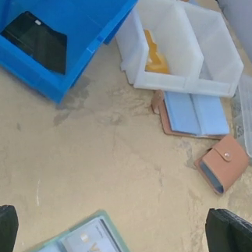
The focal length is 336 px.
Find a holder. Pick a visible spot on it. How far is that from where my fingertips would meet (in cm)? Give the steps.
Where the fingertips would meet: pixel (110, 214), depth ≈ 14.8 cm
Holder: pixel (223, 164), depth ≈ 59.8 cm
Forward = object depth − fingertip depth = 59.8 − 14.8 = 45.0 cm
Right of the fingertips ≈ 17.7 cm
Down from the fingertips ≈ -1.4 cm
Straight-line distance = √(forward² + right² + down²) = √(45.0² + 17.7² + (-1.4)²) = 48.4 cm
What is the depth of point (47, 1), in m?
0.590
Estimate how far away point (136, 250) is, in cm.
47.8
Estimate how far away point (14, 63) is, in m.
0.458
